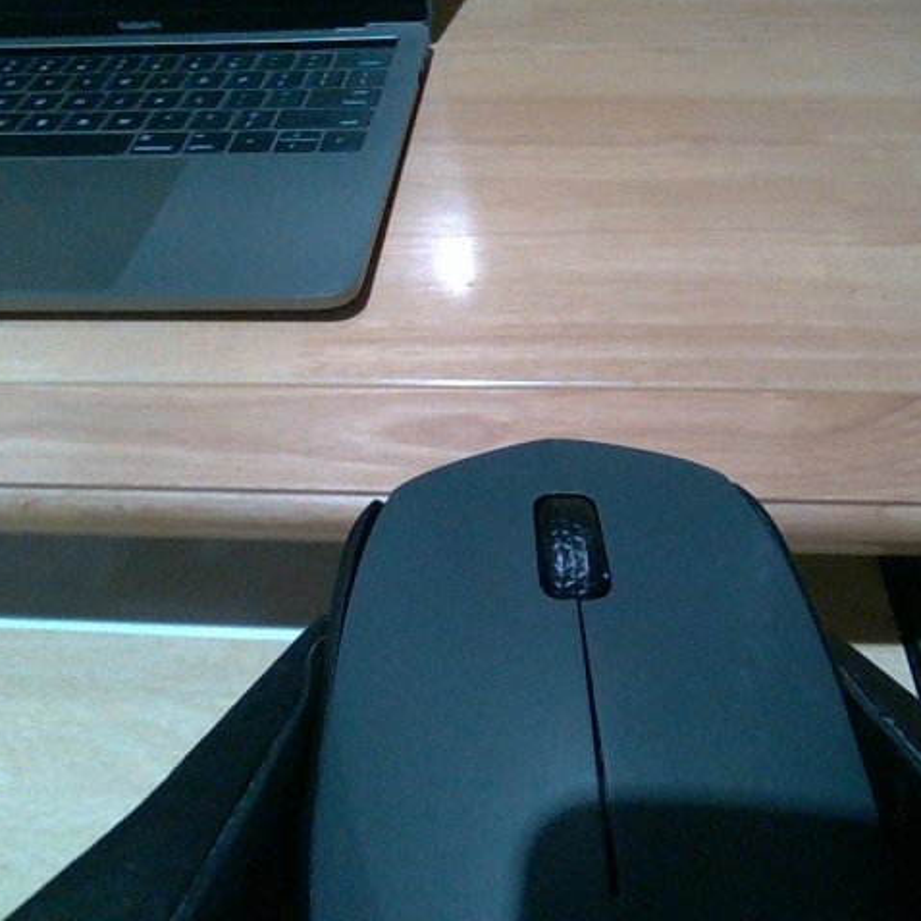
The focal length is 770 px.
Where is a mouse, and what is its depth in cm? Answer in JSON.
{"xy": [584, 719], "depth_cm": 7.4}
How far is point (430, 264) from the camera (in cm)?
27.1
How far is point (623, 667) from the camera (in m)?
0.078
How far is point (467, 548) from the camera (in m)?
0.091
